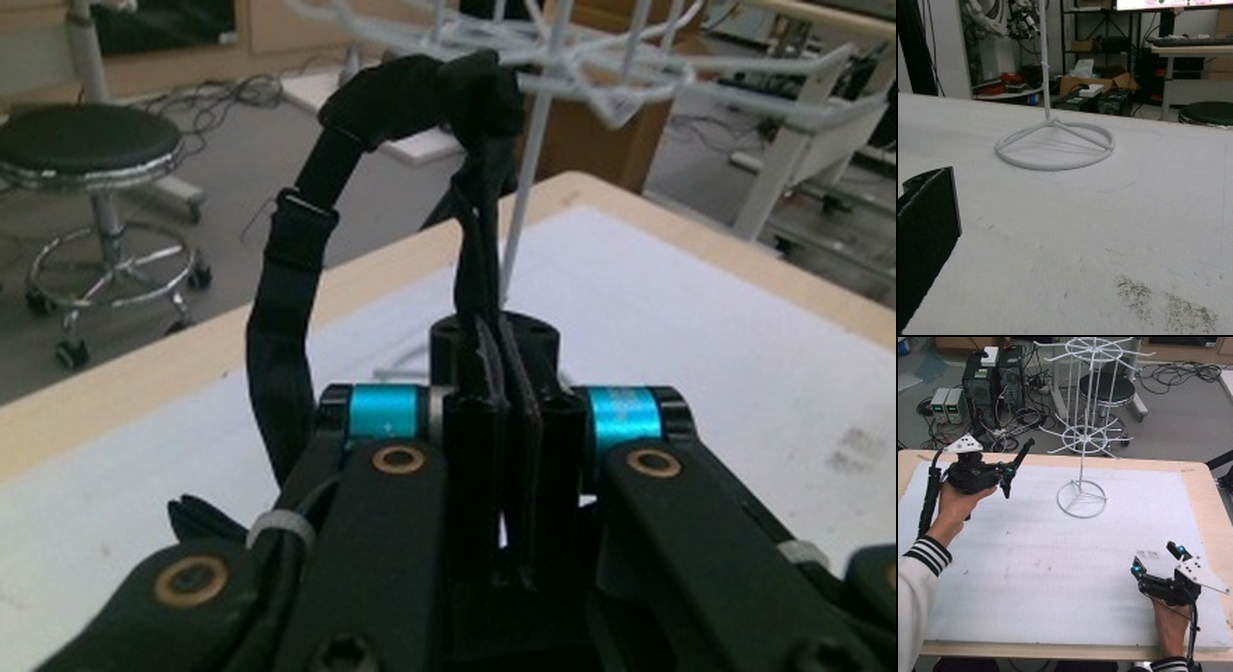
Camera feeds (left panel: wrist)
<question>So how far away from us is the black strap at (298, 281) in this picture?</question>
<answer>~13.3 cm.</answer>
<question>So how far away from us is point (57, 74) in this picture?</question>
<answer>~153.3 cm.</answer>
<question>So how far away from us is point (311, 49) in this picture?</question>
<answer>~279.3 cm.</answer>
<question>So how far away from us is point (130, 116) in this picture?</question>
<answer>~113.9 cm.</answer>
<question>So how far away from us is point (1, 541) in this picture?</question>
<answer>~25.8 cm.</answer>
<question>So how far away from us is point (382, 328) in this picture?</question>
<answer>~40.9 cm.</answer>
